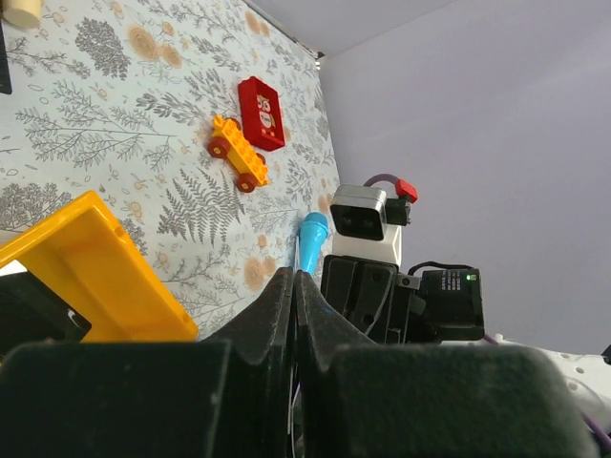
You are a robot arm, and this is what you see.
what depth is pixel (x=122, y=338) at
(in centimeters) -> About 33.6 centimeters
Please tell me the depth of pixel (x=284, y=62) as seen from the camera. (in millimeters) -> About 738 millimeters
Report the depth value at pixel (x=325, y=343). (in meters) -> About 0.075 meters
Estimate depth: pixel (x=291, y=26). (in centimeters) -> About 78.9 centimeters
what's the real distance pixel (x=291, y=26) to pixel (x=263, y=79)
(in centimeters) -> About 22.4 centimeters
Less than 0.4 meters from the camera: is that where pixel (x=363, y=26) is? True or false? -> False
